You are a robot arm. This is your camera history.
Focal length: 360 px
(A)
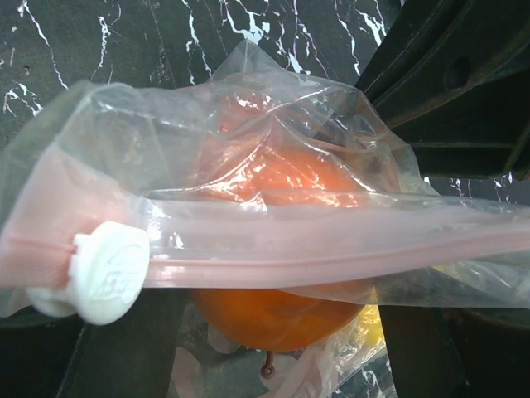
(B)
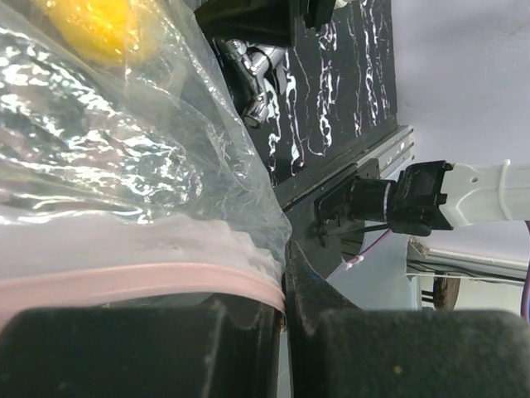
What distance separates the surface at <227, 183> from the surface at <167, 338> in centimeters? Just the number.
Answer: 31.9
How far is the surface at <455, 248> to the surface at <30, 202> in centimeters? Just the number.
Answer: 77.4
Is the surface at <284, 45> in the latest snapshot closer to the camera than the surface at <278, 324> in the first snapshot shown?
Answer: no
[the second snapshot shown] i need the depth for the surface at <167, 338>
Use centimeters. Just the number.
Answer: 3.2
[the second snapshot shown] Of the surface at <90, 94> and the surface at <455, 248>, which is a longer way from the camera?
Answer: surface at <455, 248>
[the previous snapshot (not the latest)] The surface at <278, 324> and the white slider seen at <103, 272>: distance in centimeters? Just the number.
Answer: 6.6
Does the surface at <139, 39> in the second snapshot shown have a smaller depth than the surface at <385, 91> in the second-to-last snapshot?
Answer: no
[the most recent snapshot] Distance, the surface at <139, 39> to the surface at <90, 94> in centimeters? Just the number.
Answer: 5.1
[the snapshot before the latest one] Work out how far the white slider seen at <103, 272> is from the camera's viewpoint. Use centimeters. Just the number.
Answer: 7.4
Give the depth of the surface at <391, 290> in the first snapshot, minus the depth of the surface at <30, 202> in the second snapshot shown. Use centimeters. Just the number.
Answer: -12.7
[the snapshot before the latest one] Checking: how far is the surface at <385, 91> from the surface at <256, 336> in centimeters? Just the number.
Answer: 9.8
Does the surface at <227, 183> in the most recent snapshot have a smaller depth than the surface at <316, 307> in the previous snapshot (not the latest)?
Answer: no
